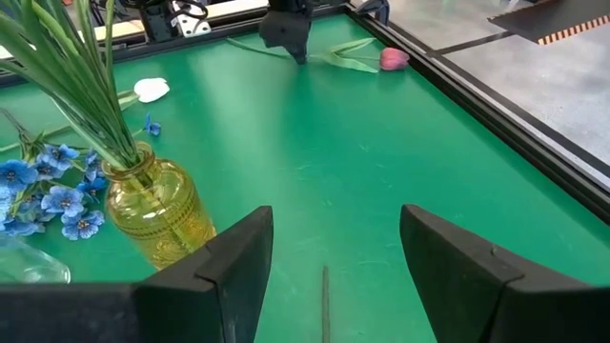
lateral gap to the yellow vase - 116 millimetres left
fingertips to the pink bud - 133 millimetres right, 52 millimetres up, 416 millimetres forward
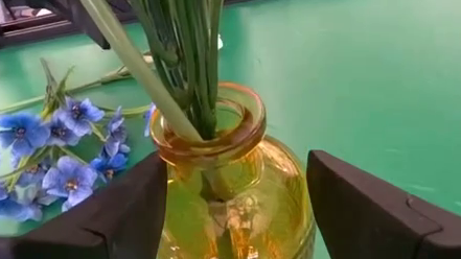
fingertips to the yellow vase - 0 millimetres right, 19 millimetres down, 16 millimetres back
